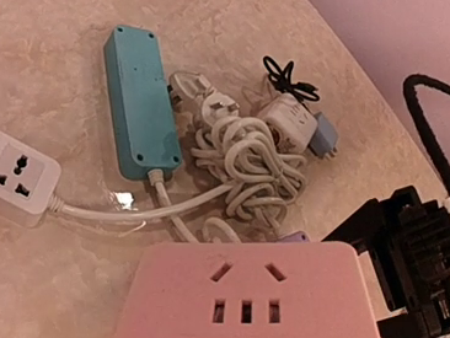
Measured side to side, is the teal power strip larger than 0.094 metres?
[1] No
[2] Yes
[1] No
